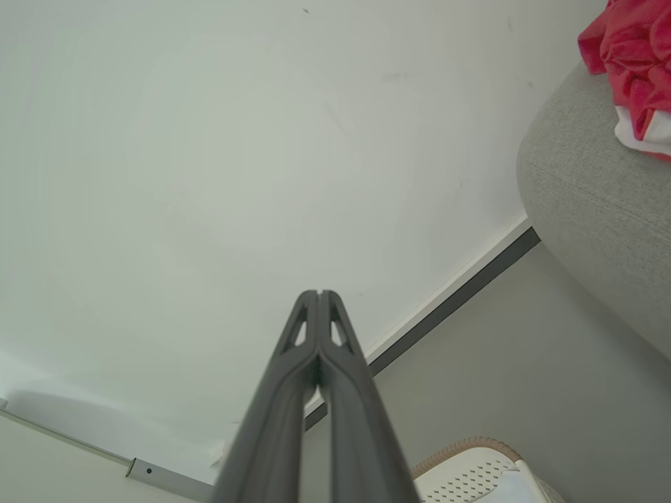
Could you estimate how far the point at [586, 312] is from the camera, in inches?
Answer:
22
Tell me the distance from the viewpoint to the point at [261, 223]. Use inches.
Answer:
26
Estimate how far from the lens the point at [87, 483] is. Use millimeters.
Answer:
711
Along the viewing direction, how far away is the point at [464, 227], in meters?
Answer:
0.69
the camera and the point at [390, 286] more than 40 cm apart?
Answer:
Yep.
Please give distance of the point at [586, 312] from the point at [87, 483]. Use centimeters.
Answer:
108
